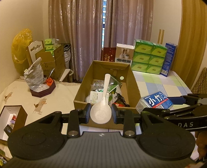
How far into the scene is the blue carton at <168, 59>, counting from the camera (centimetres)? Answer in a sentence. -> The depth is 62.3 cm.
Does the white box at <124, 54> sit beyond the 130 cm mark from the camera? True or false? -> false
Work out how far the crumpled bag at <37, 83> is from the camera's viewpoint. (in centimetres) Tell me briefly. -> 85.8 cm, roughly.
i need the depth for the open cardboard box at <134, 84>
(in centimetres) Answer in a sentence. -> The open cardboard box at <134, 84> sits about 38.9 cm away.
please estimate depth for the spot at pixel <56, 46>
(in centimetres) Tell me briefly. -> Depth: 118.7 cm.
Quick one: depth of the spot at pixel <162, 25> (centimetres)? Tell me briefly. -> 87.8 cm.
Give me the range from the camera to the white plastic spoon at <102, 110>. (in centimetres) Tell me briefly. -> 14.1 cm or so.
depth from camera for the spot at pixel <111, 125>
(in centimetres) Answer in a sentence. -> That's 31.1 cm.
